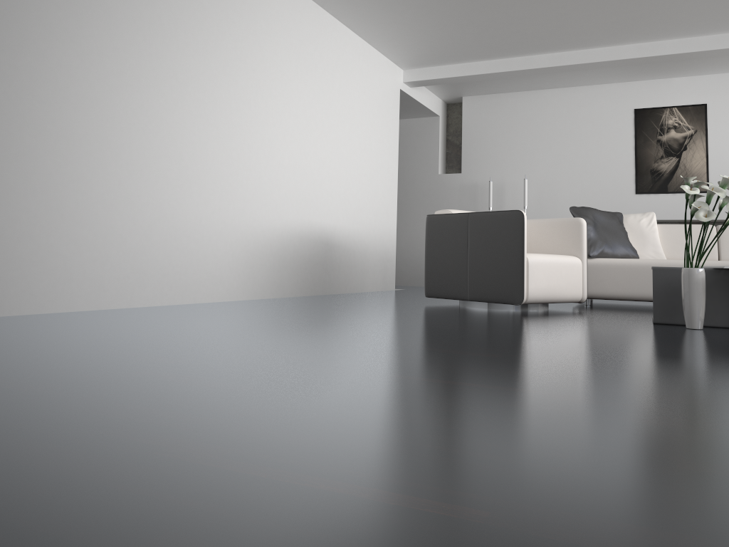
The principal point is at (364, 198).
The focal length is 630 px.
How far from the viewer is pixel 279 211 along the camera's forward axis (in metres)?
4.83

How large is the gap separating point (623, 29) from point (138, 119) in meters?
4.44

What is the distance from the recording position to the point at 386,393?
139 centimetres

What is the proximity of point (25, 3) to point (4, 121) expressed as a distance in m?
0.57

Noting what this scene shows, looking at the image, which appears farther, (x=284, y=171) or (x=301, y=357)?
(x=284, y=171)

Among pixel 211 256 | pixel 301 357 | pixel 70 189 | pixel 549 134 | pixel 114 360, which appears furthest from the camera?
pixel 549 134

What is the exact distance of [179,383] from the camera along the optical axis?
1.43 metres

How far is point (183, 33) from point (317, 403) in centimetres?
317

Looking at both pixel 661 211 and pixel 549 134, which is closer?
pixel 661 211

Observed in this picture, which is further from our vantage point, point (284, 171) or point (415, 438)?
point (284, 171)

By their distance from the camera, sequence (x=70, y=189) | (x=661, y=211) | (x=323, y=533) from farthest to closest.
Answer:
(x=661, y=211) > (x=70, y=189) > (x=323, y=533)

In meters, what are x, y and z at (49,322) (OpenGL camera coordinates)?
(-1.32, -0.52, -2.63)

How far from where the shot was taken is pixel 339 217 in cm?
572

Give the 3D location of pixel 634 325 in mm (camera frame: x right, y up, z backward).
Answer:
(1443, -677, -3347)

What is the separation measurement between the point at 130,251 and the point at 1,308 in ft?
2.57

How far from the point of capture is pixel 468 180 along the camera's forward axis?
8097 mm

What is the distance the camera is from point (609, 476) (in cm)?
88

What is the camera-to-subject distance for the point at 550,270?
164 inches

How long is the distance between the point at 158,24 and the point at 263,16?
3.74 ft

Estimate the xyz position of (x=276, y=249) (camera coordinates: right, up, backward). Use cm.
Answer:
(-67, -39, -479)

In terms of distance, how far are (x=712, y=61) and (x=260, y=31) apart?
15.9 ft

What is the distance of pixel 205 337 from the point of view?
7.43 feet

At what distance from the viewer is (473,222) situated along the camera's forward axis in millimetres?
4338
